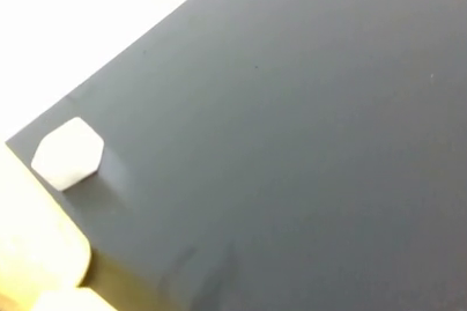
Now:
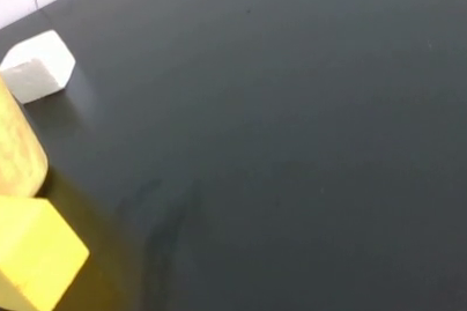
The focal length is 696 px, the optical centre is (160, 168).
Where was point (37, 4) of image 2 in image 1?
[62, 90]
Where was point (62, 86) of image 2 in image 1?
[95, 168]
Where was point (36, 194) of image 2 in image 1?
[82, 281]
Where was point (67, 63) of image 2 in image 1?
[96, 146]
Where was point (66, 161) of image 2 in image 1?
[107, 242]
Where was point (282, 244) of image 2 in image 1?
[318, 298]
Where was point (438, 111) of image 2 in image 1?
[448, 142]
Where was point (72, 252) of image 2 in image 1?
out of view
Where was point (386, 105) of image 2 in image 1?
[398, 144]
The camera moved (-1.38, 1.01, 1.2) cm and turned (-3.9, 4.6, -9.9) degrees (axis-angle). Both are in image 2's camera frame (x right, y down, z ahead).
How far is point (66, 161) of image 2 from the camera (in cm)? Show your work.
Same point in image 1: (107, 242)
Lens distortion: small
With the camera's turn undone = (107, 242) rotated by (3.9, -4.6, 9.9) degrees = (43, 180)
Shift in x = 43 - 66 = -23 px
Pixels from centre = 43 - 160 = -117 px
Depth = (focal length * move right - pixels from centre * move ahead) / shift = (696 * (-1.38) - (-117) * 1.2) / (-23) = (-960.48 - (-140.4)) / (-23) = -820.08 / (-23) = 35.7 cm
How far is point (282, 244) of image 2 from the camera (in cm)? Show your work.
Same point in image 1: (318, 298)
Lens distortion: small
With the camera's turn undone = (318, 298) rotated by (3.9, -4.6, 9.9) degrees = (239, 268)
Shift in x = 239 - 282 = -43 px
Pixels from centre = 239 - 160 = 79 px
Depth = (focal length * move right - pixels from centre * move ahead) / shift = (696 * (-1.38) - 79 * 1.2) / (-43) = (-960.48 - 94.8) / (-43) = -1055.28 / (-43) = 24.5 cm
